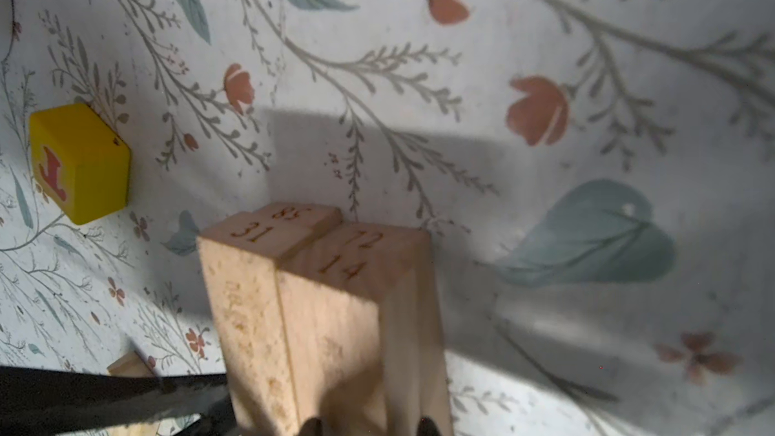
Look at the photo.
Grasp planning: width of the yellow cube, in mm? 37 mm
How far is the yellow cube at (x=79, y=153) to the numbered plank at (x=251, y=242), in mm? 91 mm
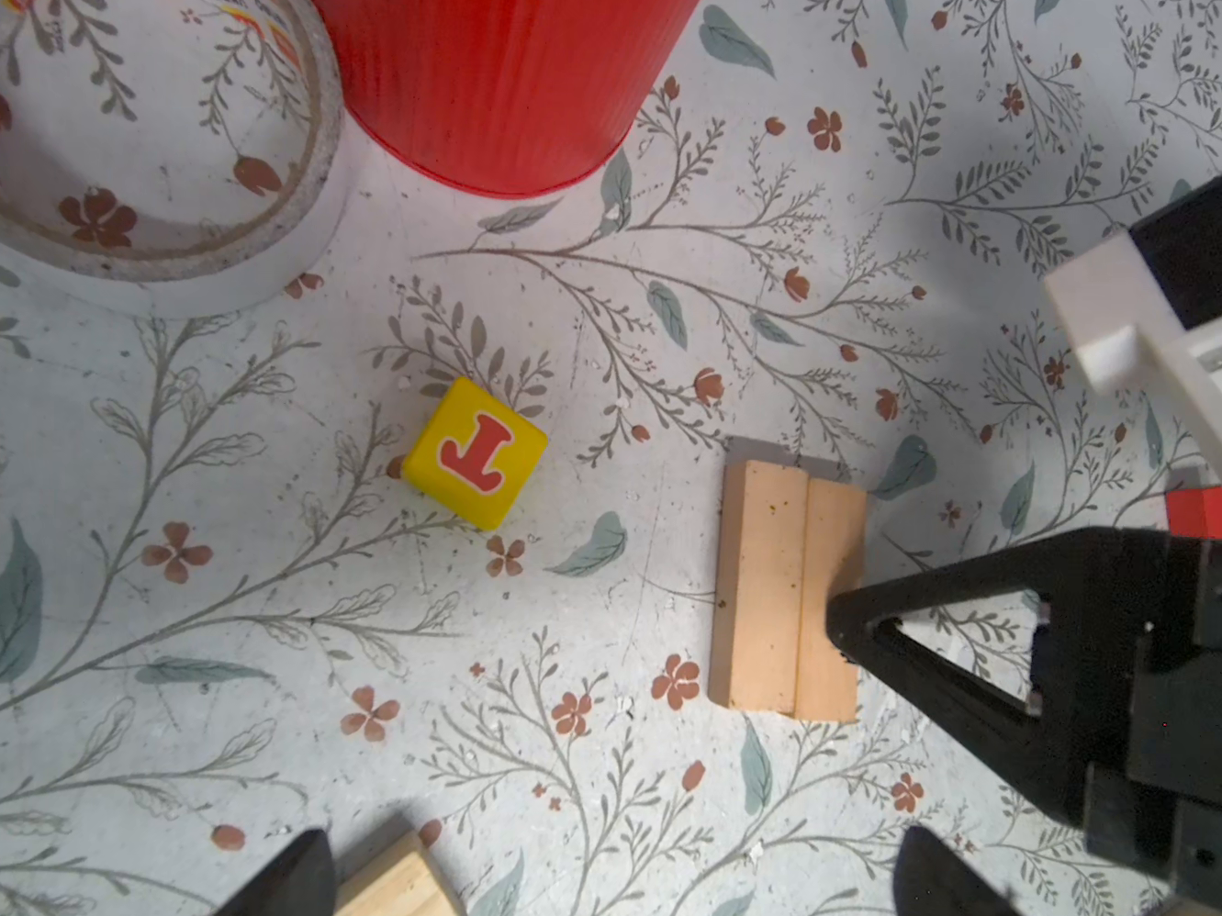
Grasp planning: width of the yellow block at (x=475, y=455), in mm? 29 mm
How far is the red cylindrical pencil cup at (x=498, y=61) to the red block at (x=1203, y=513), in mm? 341 mm
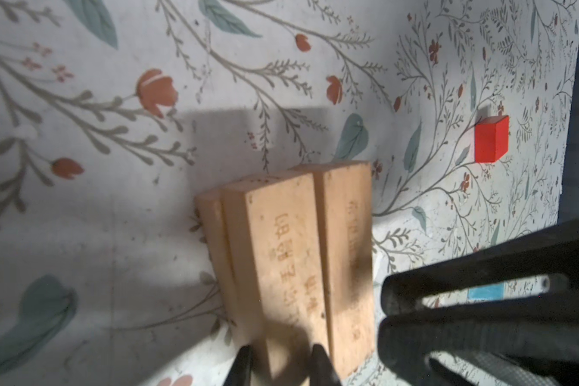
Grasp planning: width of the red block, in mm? 28 mm
